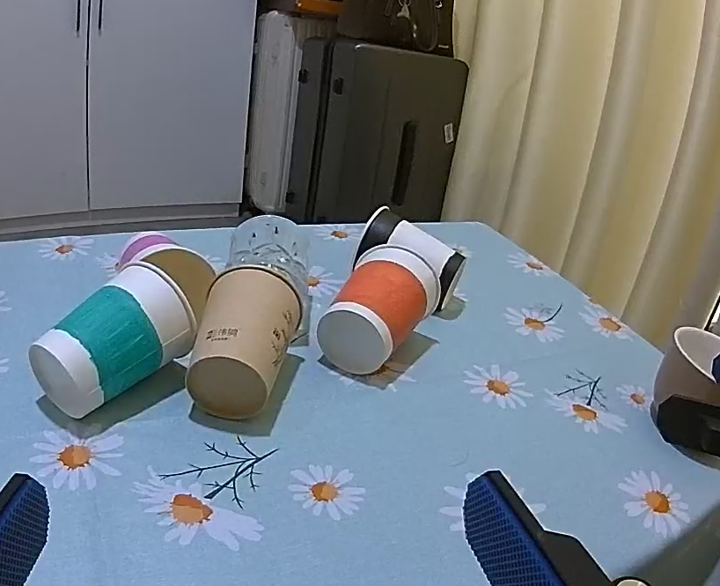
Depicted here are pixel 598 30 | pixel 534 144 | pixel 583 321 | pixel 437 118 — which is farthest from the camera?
pixel 437 118

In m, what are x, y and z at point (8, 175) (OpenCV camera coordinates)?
(-1.028, -0.374, 1.353)

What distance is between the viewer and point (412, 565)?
253 millimetres

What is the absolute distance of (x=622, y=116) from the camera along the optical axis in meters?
0.981

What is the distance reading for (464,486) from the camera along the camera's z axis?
31.0 centimetres

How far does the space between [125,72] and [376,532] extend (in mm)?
1528

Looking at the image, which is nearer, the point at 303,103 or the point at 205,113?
the point at 303,103

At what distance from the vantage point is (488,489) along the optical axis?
0.106 metres

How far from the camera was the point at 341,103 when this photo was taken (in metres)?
1.265

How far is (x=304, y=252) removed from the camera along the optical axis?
17.20 inches

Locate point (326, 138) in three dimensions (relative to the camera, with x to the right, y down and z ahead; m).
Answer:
(-0.077, -0.391, 1.345)

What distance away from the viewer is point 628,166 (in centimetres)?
100.2

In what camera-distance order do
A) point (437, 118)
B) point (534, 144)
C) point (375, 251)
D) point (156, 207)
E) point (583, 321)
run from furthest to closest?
point (156, 207) > point (437, 118) > point (534, 144) > point (583, 321) > point (375, 251)

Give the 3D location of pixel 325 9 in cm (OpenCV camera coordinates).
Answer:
(-6.4, -76.1, 132.1)

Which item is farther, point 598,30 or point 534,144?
point 534,144

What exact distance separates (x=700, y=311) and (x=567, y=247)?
364 millimetres

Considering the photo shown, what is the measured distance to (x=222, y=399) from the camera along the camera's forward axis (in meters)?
0.315

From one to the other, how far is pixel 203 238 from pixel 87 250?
125 millimetres

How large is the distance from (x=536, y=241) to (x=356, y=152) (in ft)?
1.581

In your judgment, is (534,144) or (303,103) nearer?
(534,144)

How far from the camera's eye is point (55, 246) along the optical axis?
0.488 m

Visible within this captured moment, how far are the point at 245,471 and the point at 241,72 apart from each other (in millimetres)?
1526

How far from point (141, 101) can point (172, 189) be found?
31.1 cm
